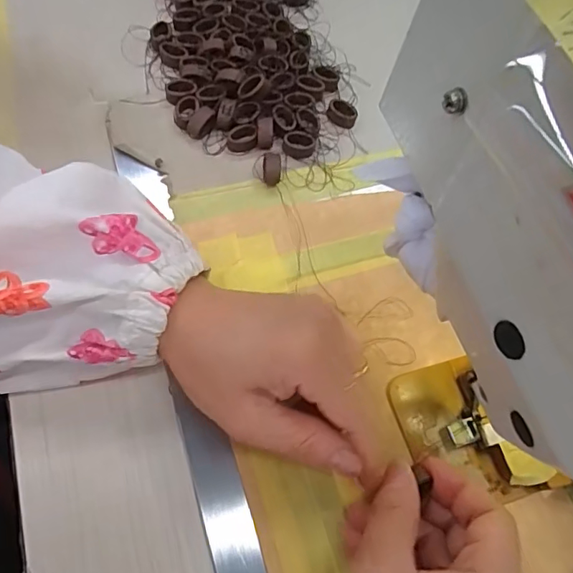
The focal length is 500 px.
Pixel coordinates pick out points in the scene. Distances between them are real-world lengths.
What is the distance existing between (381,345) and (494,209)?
159 millimetres

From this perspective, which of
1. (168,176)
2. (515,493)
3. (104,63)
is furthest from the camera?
(104,63)

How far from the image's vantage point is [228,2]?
0.372 m

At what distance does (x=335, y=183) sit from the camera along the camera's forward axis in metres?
0.323

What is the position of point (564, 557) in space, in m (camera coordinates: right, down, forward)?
(0.131, 0.129, 0.247)

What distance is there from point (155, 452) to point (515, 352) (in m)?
0.178

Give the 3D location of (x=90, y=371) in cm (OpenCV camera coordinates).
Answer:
(-9.7, 4.2, 24.4)

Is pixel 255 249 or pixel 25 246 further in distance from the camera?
pixel 255 249

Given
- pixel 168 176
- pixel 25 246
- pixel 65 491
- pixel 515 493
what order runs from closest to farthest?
1. pixel 25 246
2. pixel 65 491
3. pixel 515 493
4. pixel 168 176

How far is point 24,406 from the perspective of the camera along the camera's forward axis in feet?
0.797

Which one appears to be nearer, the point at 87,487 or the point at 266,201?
the point at 87,487

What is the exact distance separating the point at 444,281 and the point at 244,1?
30.4 centimetres

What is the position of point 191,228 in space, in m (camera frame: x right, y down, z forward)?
(-0.057, -0.035, 0.297)

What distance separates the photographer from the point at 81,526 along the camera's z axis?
229 mm

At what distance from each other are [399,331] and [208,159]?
0.159 metres

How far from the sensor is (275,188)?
0.315 m

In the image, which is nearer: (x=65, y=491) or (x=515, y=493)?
(x=65, y=491)

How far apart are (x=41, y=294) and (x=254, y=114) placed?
0.601ft

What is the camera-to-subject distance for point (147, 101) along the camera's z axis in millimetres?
326

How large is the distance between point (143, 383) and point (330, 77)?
0.783 ft

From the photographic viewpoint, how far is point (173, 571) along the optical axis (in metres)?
0.229

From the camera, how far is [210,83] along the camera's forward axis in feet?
1.080

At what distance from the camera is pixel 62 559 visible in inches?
8.78
